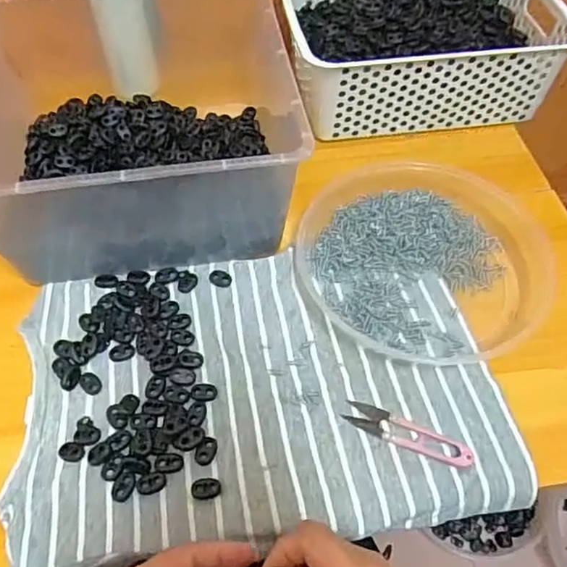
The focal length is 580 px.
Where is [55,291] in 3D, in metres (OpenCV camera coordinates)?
(-0.214, 0.007, 0.543)

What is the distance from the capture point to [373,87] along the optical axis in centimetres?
61.0

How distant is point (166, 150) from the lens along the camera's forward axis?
0.628 metres

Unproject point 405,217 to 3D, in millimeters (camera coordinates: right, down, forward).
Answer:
(123, -67, 584)

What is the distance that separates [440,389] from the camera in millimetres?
490

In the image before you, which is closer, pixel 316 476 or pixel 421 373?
pixel 316 476

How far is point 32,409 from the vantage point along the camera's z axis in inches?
18.79

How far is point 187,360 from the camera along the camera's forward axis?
0.501 m

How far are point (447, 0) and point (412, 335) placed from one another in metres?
0.449

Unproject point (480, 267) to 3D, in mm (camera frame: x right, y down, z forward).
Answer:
(191, -16, 563)

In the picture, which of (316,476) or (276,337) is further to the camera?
(276,337)

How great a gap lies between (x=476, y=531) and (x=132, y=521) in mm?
661

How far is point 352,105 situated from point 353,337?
270mm

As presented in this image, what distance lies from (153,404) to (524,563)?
69.3 cm

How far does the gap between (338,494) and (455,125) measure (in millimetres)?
449

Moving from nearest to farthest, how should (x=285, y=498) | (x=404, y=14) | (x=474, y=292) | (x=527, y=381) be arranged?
(x=285, y=498) → (x=474, y=292) → (x=527, y=381) → (x=404, y=14)

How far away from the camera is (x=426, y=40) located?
2.190 ft

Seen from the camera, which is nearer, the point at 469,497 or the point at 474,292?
the point at 469,497

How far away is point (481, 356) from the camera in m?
0.501

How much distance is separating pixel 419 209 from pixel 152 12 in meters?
0.385

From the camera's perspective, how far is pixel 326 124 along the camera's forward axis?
65.1 cm

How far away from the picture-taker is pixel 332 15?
0.701 m

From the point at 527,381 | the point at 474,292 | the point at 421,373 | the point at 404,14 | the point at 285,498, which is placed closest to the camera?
the point at 285,498
